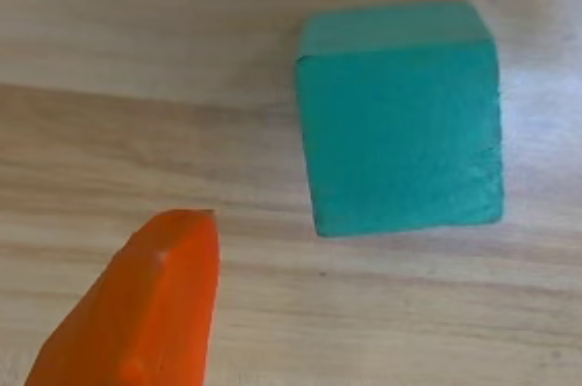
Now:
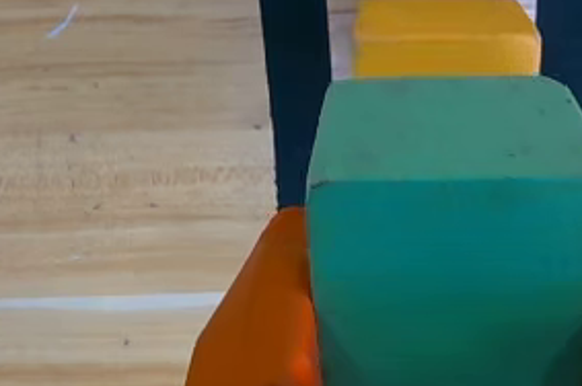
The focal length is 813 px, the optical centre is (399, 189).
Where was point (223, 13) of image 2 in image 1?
out of view
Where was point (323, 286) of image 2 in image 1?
moved
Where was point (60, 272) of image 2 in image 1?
out of view
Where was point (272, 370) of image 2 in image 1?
on the gripper
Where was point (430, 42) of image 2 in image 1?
out of view
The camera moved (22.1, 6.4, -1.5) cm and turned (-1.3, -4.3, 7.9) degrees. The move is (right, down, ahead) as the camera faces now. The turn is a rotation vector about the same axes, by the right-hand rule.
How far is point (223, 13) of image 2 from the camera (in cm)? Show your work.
Match in image 1: out of view, so can't triangulate
Depth: about 23.9 cm
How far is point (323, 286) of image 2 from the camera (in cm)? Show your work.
Match in image 1: it moved, so can't triangulate
Depth: about 11.0 cm
